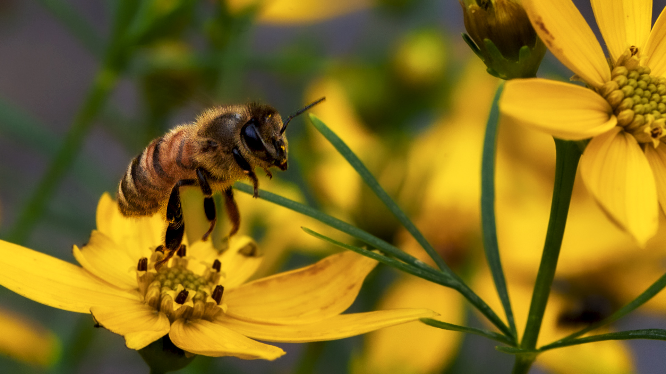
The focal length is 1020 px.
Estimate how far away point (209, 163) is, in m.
0.073
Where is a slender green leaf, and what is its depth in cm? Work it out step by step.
Location: (377, 246)
Edges: (238, 181), (509, 329)
Size in the image = sqrt((509 - 238)^2 + (329 - 181)^2) = 309 px
True size: about 1.8 cm
Distance = focal length * true size / size in the image = 1020 * 1.8 / 309 = 5.9 cm
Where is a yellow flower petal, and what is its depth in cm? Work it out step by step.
Location: (327, 324)
Edges: (221, 322), (435, 314)
Size in the image = sqrt((435 - 221)^2 + (322 - 314)^2) = 214 px
True size: about 1.3 cm
Distance = focal length * true size / size in the image = 1020 * 1.3 / 214 = 6.2 cm
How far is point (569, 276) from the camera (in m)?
0.096
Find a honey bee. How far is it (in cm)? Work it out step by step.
Location: (205, 166)
Edges: (123, 213), (323, 98)
Size in the image = sqrt((323 - 123)^2 + (213 - 98)^2) = 231 px
True size: about 1.7 cm
Distance = focal length * true size / size in the image = 1020 * 1.7 / 231 = 7.5 cm
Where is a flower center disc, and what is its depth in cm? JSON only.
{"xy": [181, 290], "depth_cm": 6.7}
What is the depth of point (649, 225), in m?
0.052
